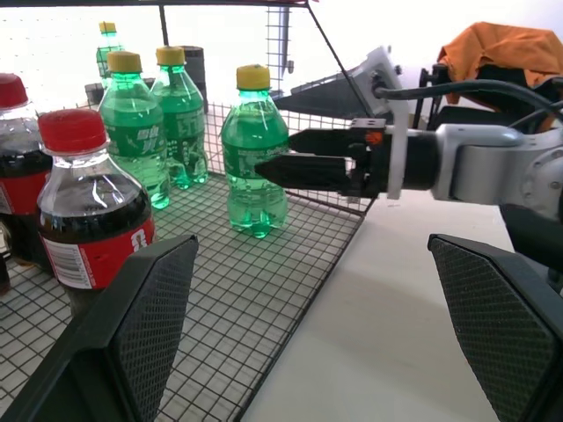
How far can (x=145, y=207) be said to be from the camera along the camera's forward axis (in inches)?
8.26

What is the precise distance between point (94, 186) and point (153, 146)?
0.167m

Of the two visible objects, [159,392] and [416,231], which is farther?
[416,231]

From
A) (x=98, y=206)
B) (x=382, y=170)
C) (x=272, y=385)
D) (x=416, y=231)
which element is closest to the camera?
(x=98, y=206)

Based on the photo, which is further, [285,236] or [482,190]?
[285,236]

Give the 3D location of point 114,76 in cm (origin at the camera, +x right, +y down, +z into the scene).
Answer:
(-15.6, -12.9, 32.4)

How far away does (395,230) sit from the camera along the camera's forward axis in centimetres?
37.8

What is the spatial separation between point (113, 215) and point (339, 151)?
19.5 centimetres

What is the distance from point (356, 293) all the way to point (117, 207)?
199mm

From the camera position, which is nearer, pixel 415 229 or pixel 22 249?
pixel 22 249

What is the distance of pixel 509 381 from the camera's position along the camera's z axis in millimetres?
68

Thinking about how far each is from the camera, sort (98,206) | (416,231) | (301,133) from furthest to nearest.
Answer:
(416,231)
(301,133)
(98,206)

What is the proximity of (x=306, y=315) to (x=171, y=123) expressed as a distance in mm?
256

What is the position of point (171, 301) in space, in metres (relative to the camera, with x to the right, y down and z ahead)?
(-0.026, 0.021, 0.081)

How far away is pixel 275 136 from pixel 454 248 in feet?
0.757

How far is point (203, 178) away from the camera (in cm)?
44.9

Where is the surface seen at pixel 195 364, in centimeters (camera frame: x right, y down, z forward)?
(-5.8, 10.4, 23.6)

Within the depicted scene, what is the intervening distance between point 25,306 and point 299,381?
221 mm

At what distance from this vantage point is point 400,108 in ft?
0.820

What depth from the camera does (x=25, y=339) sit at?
0.808 feet

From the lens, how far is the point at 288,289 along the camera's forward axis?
0.976ft

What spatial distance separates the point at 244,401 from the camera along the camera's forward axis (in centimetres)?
21.5

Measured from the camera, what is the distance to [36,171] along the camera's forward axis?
25.2 centimetres
